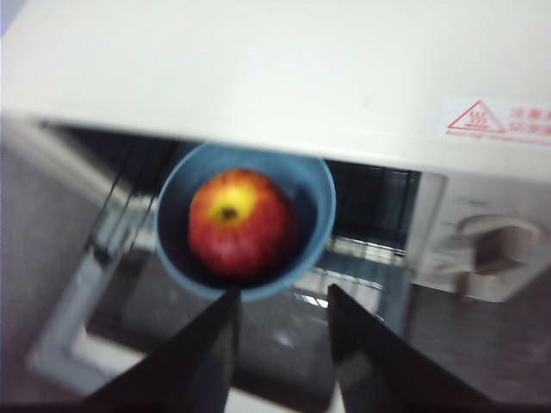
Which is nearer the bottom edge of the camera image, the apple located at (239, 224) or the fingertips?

the fingertips

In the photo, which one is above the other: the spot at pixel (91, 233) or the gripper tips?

the spot at pixel (91, 233)

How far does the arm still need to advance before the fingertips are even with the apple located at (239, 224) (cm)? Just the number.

10.5

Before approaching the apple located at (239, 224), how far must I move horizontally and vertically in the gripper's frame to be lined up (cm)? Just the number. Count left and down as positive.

[2.6, 2.1]

